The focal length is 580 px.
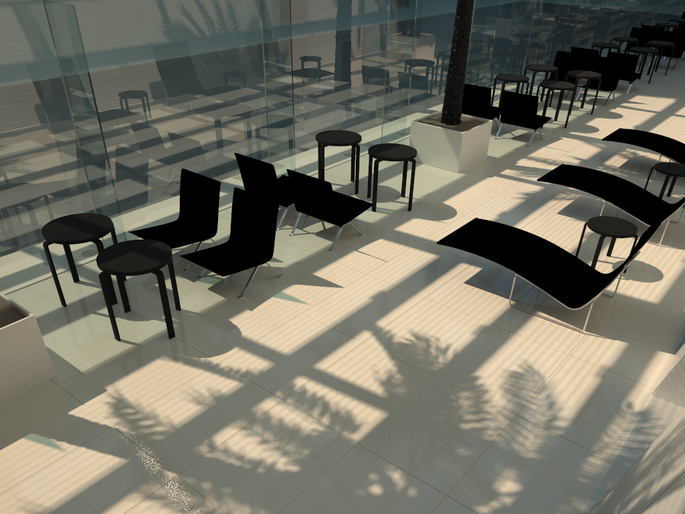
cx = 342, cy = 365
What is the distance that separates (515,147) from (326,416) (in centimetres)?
818

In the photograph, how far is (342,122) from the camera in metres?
9.54

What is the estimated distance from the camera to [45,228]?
589 centimetres

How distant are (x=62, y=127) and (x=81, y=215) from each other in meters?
0.92

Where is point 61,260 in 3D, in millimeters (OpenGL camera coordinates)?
(-3215, 1209, -6681)

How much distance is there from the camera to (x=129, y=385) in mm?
5156

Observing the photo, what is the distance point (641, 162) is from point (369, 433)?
8.56 metres

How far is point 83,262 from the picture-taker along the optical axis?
22.6ft

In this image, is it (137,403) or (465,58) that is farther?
(465,58)

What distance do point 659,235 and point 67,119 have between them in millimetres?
7401

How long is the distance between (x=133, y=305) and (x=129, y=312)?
134 millimetres

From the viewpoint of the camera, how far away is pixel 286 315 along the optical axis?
611 cm

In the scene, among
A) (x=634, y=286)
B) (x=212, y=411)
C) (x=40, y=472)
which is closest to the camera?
(x=40, y=472)

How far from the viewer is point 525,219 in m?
8.22

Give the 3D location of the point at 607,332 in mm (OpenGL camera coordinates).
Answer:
(2712, 333, -5963)

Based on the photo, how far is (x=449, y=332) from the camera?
5.91 meters

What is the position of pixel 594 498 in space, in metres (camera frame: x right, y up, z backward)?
(1.83, -0.96, -4.24)

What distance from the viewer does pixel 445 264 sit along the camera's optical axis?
7098 mm

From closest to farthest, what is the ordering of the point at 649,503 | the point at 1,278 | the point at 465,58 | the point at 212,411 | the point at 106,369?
the point at 649,503
the point at 212,411
the point at 106,369
the point at 1,278
the point at 465,58

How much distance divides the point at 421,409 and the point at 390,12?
7.44 m

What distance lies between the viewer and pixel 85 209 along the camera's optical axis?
6.66 meters

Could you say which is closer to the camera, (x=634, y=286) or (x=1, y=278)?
(x=1, y=278)
